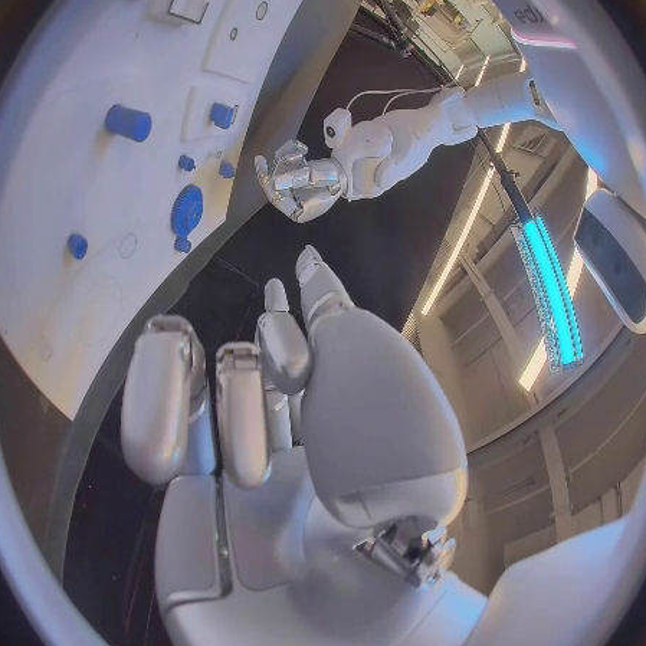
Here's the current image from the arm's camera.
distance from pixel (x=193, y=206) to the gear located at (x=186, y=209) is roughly 1cm
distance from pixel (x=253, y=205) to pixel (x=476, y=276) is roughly 269cm
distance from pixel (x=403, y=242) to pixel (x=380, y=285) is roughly 26cm
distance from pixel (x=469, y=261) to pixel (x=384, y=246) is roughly 198cm
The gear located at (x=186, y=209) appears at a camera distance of 20cm.
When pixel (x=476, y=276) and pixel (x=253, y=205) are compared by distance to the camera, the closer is pixel (x=253, y=205).
